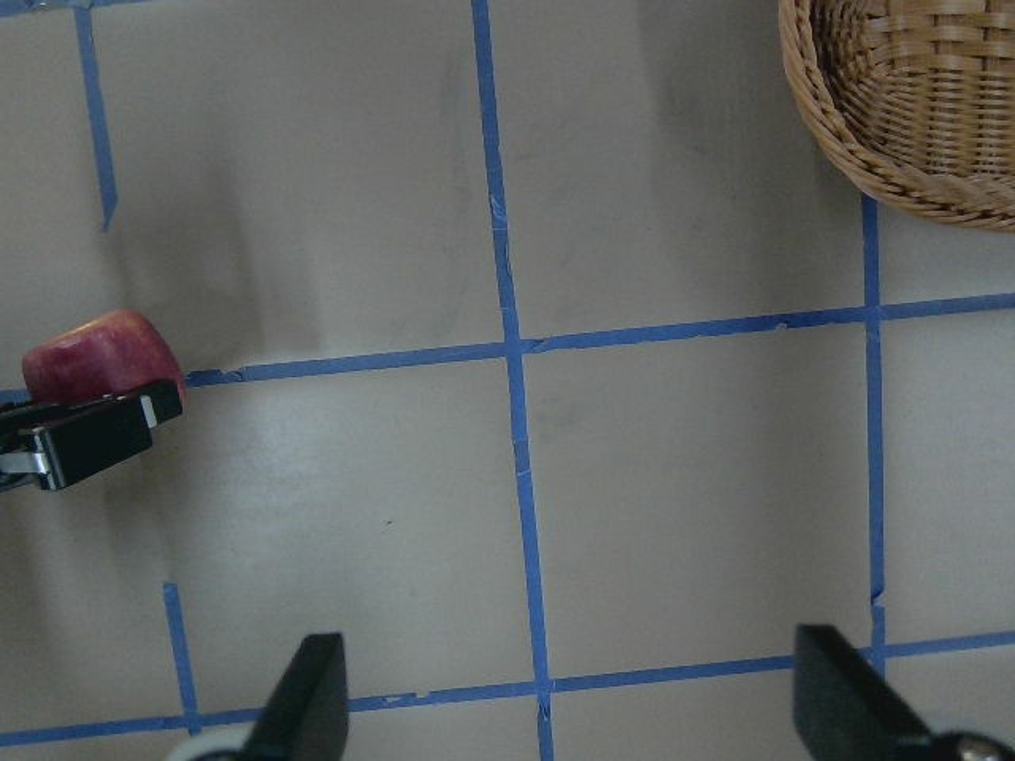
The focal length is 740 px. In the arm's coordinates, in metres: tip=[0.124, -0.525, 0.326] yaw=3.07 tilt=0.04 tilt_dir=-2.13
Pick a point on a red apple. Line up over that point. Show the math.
Red apple: pixel (118, 352)
Spot straight below the gripper: (521, 431)
Offset right in the image ~ -0.224 m
Offset up in the image ~ 0.059 m
Image right, in the arm's axes = (cos(yaw), sin(yaw)) = (cos(3.07), sin(3.07)) = (-0.997, 0.072)
Image up, in the arm's axes = (-sin(yaw), cos(yaw)) = (-0.072, -0.997)
Move = offset right * image right + offset up * image up = -0.224 * (-0.997, 0.072) + 0.059 * (-0.072, -0.997) = (0.219, -0.075) m
Target = tip + move = (0.124, -0.525) + (0.219, -0.075) = (0.343, -0.600) m
Length of the move = sqrt(0.219**2 + (-0.075)**2) = 0.231 m
Lined up before moving (within 0.02 m)? 0.231 >= 0.02, so no
